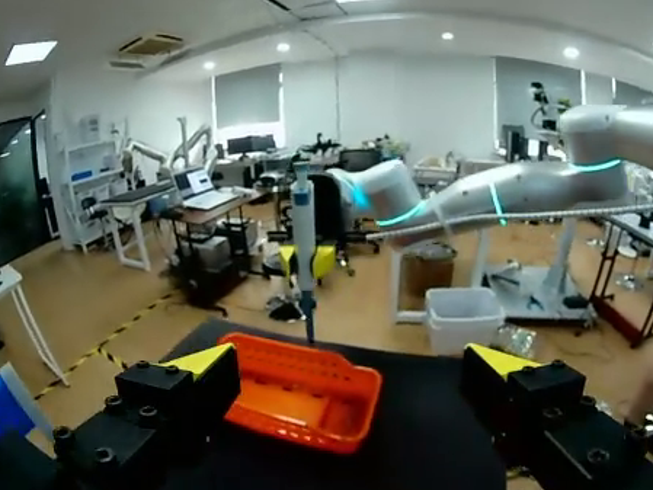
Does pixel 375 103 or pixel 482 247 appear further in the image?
pixel 375 103

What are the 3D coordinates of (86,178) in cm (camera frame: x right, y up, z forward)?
(-338.6, 89.2, 328.4)

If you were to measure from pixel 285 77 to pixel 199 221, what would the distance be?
4269 millimetres

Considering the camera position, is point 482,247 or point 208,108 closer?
point 482,247

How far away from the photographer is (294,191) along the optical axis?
12.36 inches

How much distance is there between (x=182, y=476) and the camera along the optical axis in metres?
0.34

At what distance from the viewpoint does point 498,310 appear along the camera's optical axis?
149.0 cm

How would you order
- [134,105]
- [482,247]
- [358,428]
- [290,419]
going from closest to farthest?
[290,419]
[358,428]
[482,247]
[134,105]

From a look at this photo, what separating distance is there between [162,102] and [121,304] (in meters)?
4.09

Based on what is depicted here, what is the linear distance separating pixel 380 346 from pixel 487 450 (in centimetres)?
142.9

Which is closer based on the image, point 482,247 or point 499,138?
point 482,247

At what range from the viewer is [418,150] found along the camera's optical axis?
4695mm

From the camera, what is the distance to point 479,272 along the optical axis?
66.58 inches

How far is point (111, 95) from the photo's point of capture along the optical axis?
3.59m

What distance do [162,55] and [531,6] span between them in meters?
4.80

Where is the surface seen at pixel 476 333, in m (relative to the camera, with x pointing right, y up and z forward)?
(0.787, -0.479, 1.456)

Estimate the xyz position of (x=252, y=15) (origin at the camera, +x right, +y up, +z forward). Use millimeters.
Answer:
(-886, 2557, 2686)

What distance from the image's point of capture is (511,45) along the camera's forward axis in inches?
120.33

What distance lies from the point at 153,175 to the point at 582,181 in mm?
5638

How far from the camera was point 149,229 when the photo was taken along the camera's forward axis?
160.32 inches

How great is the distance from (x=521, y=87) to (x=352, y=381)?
5312mm

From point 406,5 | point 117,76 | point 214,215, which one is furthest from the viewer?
point 117,76

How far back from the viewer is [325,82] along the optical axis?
4.76 m
